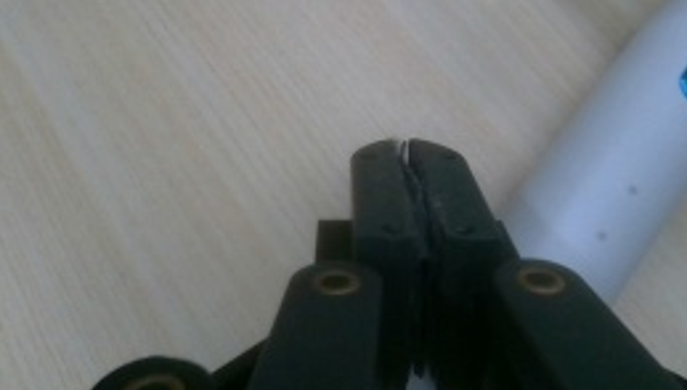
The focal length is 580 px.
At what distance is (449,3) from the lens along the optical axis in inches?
5.31

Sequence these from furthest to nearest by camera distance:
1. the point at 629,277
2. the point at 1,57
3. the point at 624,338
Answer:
the point at 1,57 → the point at 629,277 → the point at 624,338

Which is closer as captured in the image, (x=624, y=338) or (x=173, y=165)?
(x=624, y=338)

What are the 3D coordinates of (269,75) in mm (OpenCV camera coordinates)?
(-17, -28, 133)

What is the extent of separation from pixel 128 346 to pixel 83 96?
59 mm

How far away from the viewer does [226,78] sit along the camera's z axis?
13.4cm

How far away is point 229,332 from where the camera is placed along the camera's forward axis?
0.395 ft

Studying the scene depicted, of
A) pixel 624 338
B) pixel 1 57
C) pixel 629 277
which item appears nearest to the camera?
pixel 624 338

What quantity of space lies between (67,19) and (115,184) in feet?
0.151

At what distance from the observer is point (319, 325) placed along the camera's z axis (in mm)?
65

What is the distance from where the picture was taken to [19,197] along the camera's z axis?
0.130 metres

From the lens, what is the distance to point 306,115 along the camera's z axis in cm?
13.1

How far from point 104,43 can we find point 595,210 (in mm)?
116

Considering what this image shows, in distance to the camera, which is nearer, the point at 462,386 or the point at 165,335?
the point at 462,386

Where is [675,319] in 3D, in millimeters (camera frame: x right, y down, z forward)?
(66, 25, 115)

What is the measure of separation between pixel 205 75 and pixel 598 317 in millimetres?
102

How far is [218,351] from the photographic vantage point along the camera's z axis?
4.71 inches

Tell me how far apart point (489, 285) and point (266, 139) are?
72 mm

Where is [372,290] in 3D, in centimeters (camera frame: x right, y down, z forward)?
(0.3, 1.1, 7.0)

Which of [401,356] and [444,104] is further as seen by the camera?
[444,104]

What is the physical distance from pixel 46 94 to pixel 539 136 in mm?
115

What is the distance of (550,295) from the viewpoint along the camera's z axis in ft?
0.224

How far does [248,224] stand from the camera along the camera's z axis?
0.125 meters
